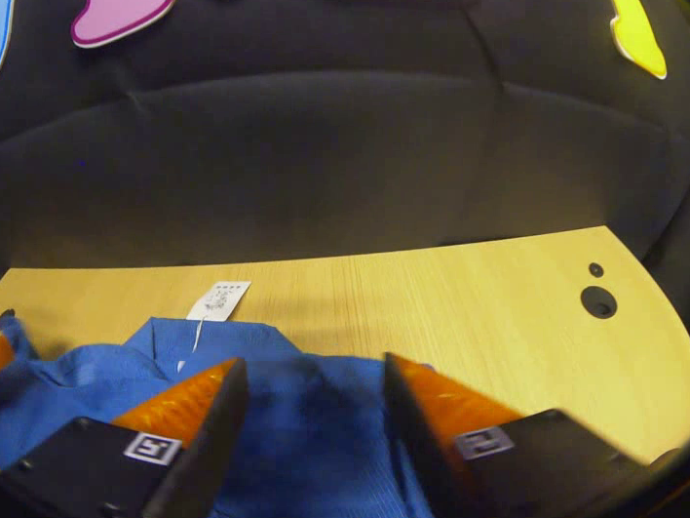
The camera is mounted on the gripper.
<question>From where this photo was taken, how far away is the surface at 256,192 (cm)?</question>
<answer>29 cm</answer>
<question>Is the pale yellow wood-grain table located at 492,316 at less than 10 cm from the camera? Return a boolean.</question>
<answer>false</answer>
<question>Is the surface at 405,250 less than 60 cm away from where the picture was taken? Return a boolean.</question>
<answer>true</answer>
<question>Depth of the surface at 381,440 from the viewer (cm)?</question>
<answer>18 cm</answer>
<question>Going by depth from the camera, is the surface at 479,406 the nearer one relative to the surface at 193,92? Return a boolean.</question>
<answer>true</answer>
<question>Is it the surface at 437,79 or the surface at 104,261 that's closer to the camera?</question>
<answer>the surface at 437,79</answer>
